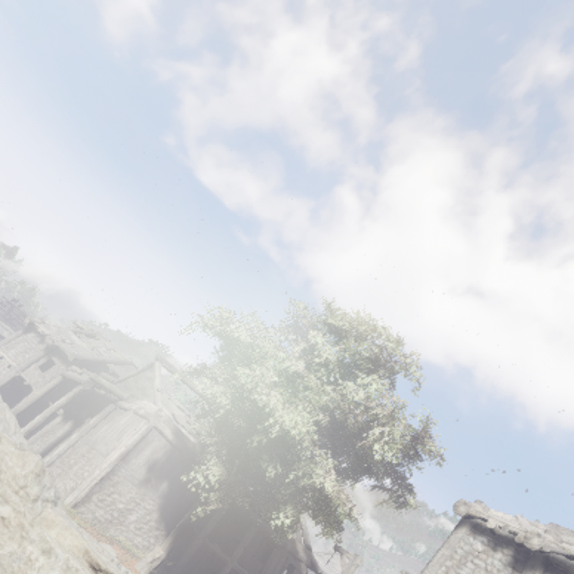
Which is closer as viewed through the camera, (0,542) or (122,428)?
(0,542)

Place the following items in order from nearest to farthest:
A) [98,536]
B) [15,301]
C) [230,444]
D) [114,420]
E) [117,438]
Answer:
[230,444] → [98,536] → [117,438] → [114,420] → [15,301]

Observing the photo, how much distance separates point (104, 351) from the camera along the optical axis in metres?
37.8

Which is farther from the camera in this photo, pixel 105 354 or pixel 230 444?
pixel 105 354

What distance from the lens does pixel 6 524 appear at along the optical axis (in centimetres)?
1001

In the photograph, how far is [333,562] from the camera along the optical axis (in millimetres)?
61710

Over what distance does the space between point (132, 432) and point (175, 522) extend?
5309 mm

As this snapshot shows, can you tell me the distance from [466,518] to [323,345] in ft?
27.9

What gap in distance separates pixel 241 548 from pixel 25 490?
1461cm

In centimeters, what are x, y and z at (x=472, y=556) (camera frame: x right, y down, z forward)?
(597, 870, 1413)

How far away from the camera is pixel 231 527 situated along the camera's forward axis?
25496 millimetres

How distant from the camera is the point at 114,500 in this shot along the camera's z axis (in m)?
22.0

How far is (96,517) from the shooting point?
21.5m

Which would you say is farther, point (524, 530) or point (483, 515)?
point (483, 515)

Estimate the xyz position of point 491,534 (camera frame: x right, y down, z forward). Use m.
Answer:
(6.72, 8.15, 14.41)

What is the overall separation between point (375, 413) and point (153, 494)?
41.2 feet

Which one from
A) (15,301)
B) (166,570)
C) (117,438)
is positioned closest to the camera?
(166,570)

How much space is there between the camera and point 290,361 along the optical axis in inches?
639

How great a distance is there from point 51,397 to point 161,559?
19295mm

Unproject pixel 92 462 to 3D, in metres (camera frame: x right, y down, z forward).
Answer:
(-9.00, 8.41, 22.65)

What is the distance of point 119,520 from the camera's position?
72.3 ft

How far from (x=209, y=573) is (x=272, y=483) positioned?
11.7 meters

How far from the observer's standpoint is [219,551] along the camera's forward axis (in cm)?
2257
